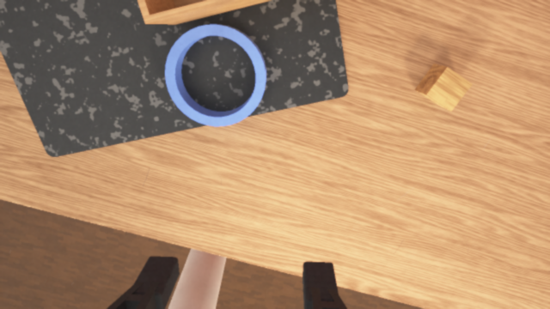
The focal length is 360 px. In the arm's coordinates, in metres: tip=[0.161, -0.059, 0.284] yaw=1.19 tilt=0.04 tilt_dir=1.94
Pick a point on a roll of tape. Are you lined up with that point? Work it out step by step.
Roll of tape: pixel (180, 87)
Spot straight below the gripper: (263, 110)
Error right in the picture: about -0.081 m
Error up in the picture: about 0.025 m
Picture right, in the arm's axes = (cos(yaw), sin(yaw)) = (cos(1.19), sin(1.19)) = (0.372, 0.928)
Picture up, in the arm's axes = (-sin(yaw), cos(yaw)) = (-0.928, 0.372)
Move = error right * picture right + error up * picture up = -0.081 * (0.372, 0.928) + 0.025 * (-0.928, 0.372) = (-0.053, -0.066) m
New position = tip + move = (0.161, -0.059) + (-0.053, -0.066) = (0.108, -0.125) m
Distance to move = sqrt((-0.053)^2 + (-0.066)^2) = 0.085 m
Lined up (within 0.02 m)? 0.085 >= 0.02, so no
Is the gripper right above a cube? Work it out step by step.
Cube: pixel (443, 87)
Spot straight below the gripper: (263, 110)
Error right in the picture: about 0.169 m
Error up in the picture: about 0.032 m
Picture right, in the arm's axes = (cos(yaw), sin(yaw)) = (cos(1.19), sin(1.19)) = (0.372, 0.928)
Picture up, in the arm's axes = (-sin(yaw), cos(yaw)) = (-0.928, 0.372)
Move = error right * picture right + error up * picture up = 0.169 * (0.372, 0.928) + 0.032 * (-0.928, 0.372) = (0.033, 0.169) m
New position = tip + move = (0.161, -0.059) + (0.033, 0.169) = (0.194, 0.110) m
Distance to move = sqrt(0.033^2 + 0.169^2) = 0.172 m
Lined up (within 0.02 m)? 0.172 >= 0.02, so no
